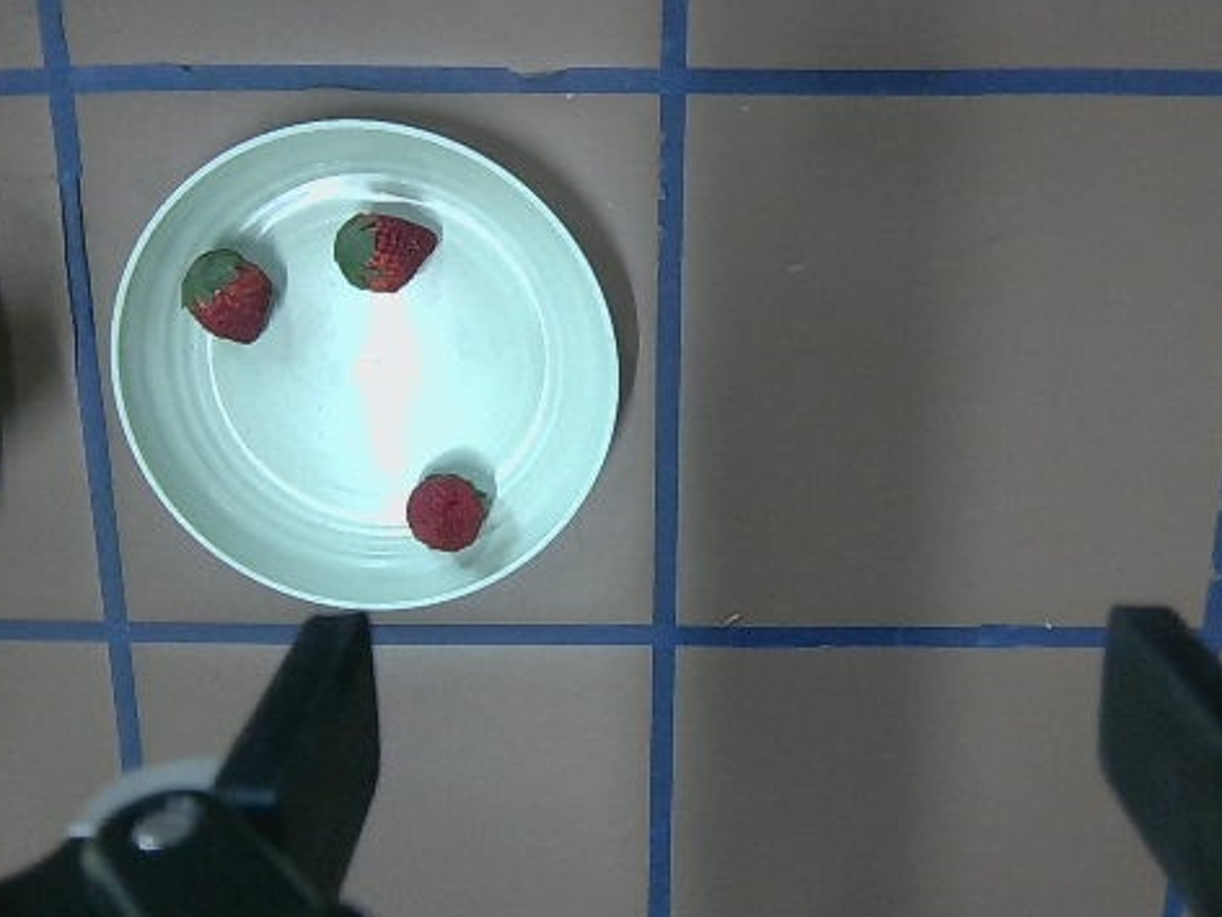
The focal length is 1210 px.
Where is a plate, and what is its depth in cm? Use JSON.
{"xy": [296, 449], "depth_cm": 49.7}
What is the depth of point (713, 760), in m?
0.542
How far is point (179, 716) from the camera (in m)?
0.537
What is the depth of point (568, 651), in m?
0.529
